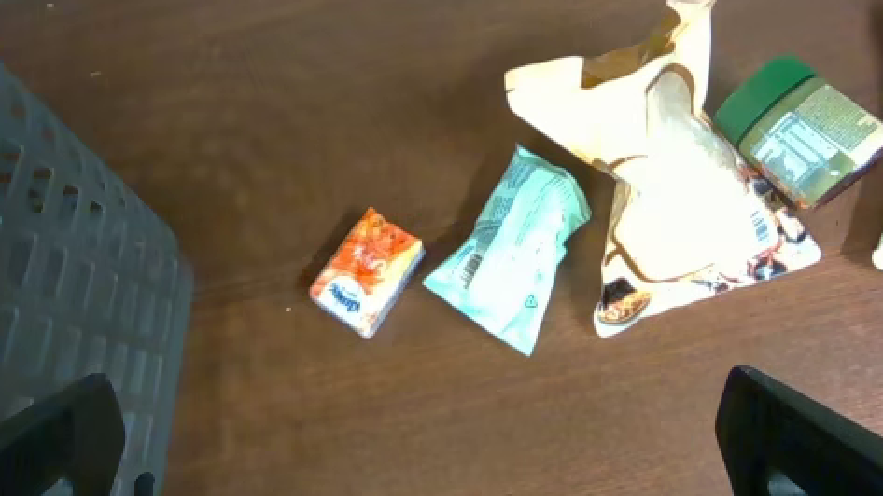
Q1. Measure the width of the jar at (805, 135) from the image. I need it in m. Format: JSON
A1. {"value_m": 0.084}

